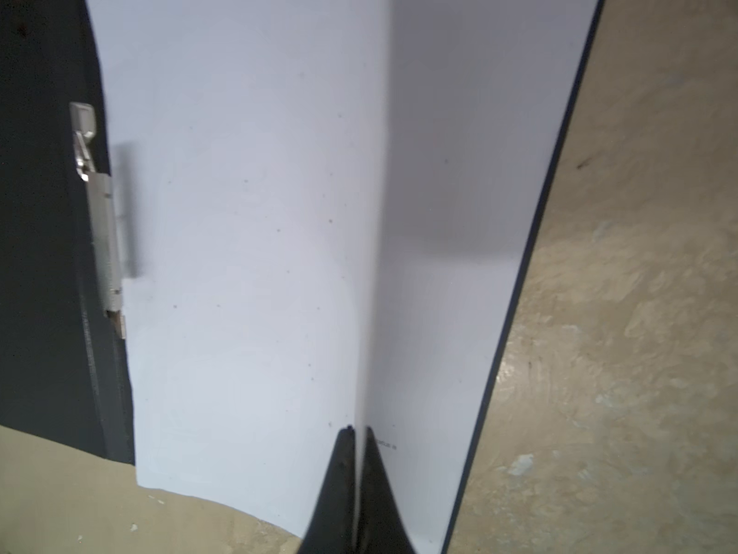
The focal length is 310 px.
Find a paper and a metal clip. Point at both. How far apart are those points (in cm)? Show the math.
Paper: at (333, 141), depth ≈ 14.3 cm
Metal clip: at (99, 193), depth ≈ 15.5 cm
Gap across the image ≈ 11.9 cm
Depth gap = 15.5 - 14.3 = 1.2 cm
Distance = √(gap across the image² + depth gap²) = √(11.9² + 1.2²) = 12.0 cm
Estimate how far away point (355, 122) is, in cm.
13.9
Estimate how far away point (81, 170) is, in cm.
16.5
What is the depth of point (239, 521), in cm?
23.2
